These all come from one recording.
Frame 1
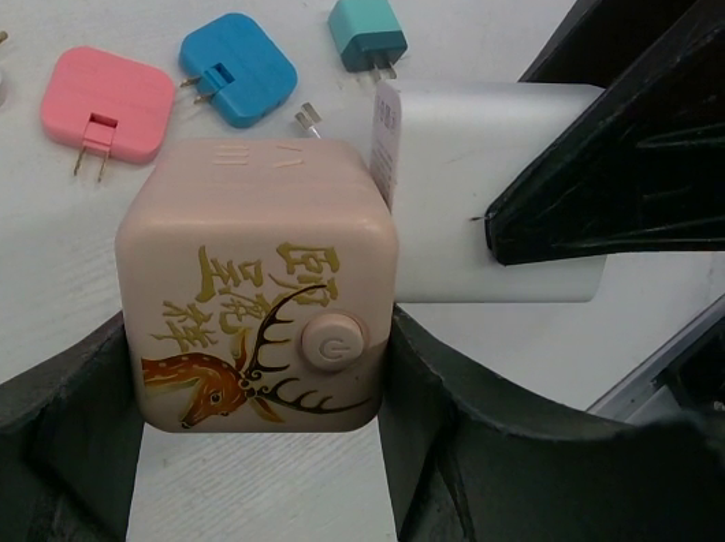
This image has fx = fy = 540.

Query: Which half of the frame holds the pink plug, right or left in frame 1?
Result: left
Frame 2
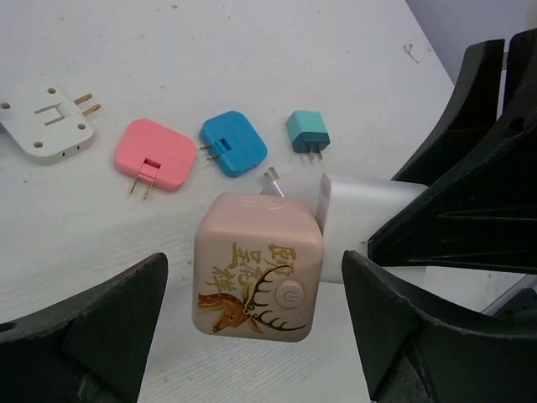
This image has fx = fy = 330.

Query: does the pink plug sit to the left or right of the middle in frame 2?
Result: left
